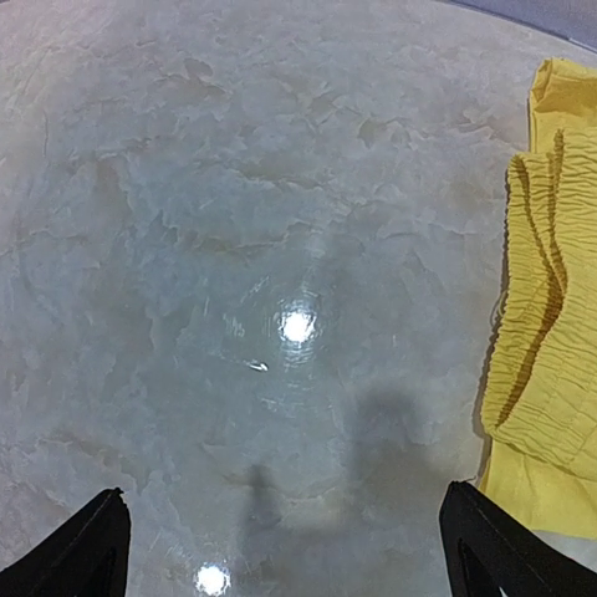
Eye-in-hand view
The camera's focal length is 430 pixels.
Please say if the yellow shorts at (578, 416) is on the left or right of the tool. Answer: right
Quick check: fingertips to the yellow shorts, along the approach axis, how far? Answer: 6 centimeters
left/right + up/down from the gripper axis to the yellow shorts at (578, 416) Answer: 14 centimeters right and 3 centimeters down
